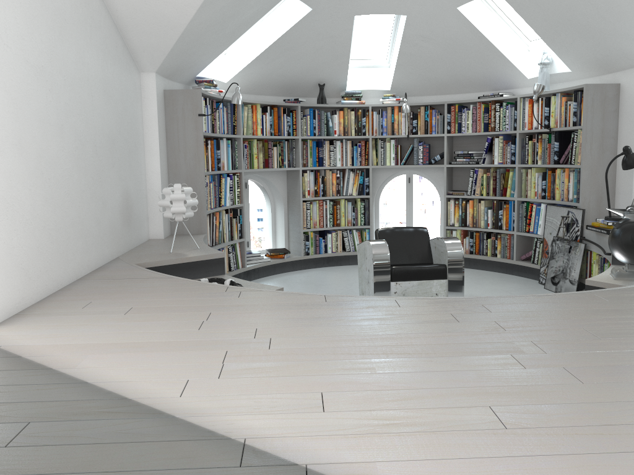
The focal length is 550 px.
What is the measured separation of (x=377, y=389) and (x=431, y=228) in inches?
1231

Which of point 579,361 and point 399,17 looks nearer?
point 579,361

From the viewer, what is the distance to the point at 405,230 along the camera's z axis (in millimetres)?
5329

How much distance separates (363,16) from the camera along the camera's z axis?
19481 millimetres

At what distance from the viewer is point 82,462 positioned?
1310 millimetres

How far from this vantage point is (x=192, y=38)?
15.0 ft

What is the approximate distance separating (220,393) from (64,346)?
0.83 meters

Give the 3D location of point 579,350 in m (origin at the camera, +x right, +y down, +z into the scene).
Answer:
(0.95, 0.47, 1.98)

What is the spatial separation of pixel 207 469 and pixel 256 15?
4.60 m

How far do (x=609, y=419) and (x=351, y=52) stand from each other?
63.3 feet

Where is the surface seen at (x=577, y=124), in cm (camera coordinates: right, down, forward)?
(257, -95, 541)

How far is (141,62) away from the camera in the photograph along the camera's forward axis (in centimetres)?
465

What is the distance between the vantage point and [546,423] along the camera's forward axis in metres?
1.45

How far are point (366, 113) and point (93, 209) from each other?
4.15 meters

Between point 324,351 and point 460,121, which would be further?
point 460,121

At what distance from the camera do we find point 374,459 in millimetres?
1300

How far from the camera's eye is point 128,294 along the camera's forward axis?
2.95m

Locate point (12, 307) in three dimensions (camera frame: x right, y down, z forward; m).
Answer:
(-1.43, 0.40, 2.58)

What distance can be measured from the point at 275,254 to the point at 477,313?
440 cm

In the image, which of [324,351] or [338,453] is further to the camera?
[324,351]

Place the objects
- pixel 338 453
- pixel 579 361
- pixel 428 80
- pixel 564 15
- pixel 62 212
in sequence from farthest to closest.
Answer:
pixel 428 80, pixel 564 15, pixel 62 212, pixel 579 361, pixel 338 453

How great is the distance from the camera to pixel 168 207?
13.9 feet

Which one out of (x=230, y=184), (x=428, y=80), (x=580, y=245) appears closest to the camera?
(x=580, y=245)
